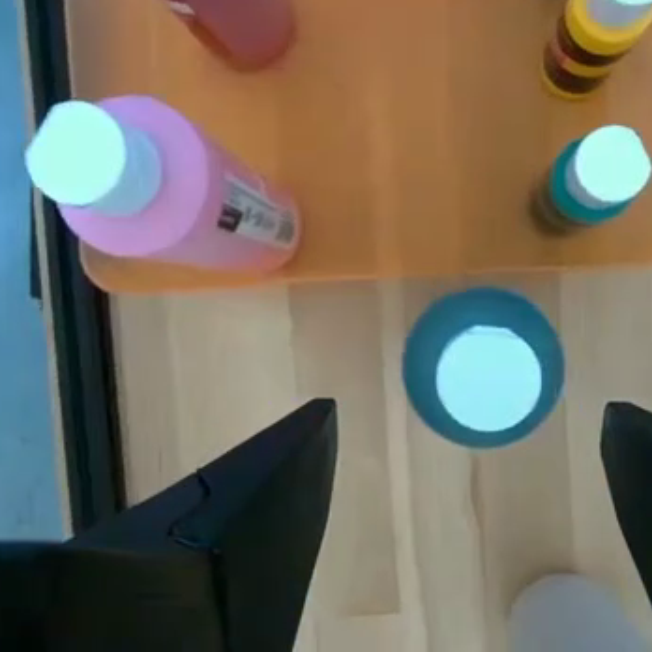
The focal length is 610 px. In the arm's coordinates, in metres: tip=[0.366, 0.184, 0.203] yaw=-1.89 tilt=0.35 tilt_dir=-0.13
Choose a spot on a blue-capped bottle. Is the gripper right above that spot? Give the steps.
Blue-capped bottle: pixel (484, 368)
Spot straight below the gripper: (465, 394)
Offset right in the image ≈ 0.005 m
Offset up in the image ≈ 0.007 m
Image right, in the arm's axes = (cos(yaw), sin(yaw)) = (cos(-1.89), sin(-1.89)) = (-0.314, -0.949)
Image up, in the arm's axes = (-sin(yaw), cos(yaw)) = (0.949, -0.314)
Move = offset right * image right + offset up * image up = 0.005 * (-0.314, -0.949) + 0.007 * (0.949, -0.314) = (0.005, -0.007) m
New position = tip + move = (0.366, 0.184) + (0.005, -0.007) = (0.371, 0.177) m
Length of the move = sqrt(0.005^2 + (-0.007)^2) = 0.009 m
Lined up (within 0.02 m)? 0.009 < 0.02, so yes
